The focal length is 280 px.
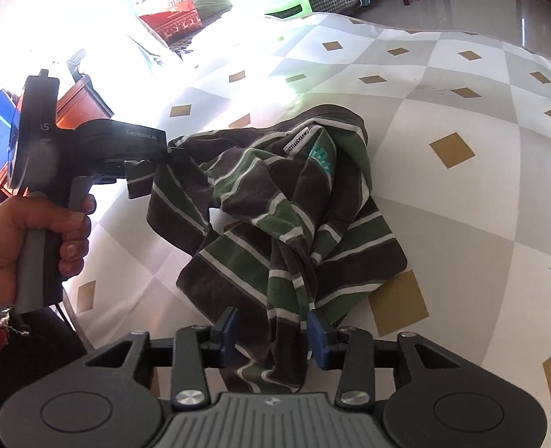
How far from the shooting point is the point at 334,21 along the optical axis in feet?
2.149

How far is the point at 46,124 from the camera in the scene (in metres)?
0.151

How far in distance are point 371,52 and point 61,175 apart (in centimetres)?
66.3

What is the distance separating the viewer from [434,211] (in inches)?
9.20

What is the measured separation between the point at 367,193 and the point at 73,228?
24.7 cm

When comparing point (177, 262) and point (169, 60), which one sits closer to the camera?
point (177, 262)

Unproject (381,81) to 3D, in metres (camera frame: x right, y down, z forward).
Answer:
(0.188, -0.257, 0.429)

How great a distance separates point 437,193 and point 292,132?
0.153 meters

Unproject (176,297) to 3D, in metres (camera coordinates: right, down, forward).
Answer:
(-0.107, 0.078, 0.283)

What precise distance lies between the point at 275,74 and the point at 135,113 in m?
0.340

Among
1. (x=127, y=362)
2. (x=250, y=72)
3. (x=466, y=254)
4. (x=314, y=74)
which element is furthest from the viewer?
(x=250, y=72)

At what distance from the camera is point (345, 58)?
0.559 m

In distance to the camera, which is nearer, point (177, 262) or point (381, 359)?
point (381, 359)

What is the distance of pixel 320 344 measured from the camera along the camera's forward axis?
94mm

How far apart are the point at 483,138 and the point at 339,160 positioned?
19.2cm

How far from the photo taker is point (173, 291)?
11.42 inches

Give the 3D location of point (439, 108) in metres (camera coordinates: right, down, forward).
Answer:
(0.220, -0.161, 0.310)

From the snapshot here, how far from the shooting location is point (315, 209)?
0.207m

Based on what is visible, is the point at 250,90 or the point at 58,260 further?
the point at 250,90

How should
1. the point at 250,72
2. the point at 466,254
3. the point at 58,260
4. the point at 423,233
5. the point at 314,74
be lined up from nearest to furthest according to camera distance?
1. the point at 58,260
2. the point at 466,254
3. the point at 423,233
4. the point at 314,74
5. the point at 250,72

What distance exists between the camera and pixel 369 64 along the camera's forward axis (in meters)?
0.505

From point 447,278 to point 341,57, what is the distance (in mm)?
574

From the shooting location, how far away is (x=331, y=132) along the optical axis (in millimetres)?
245
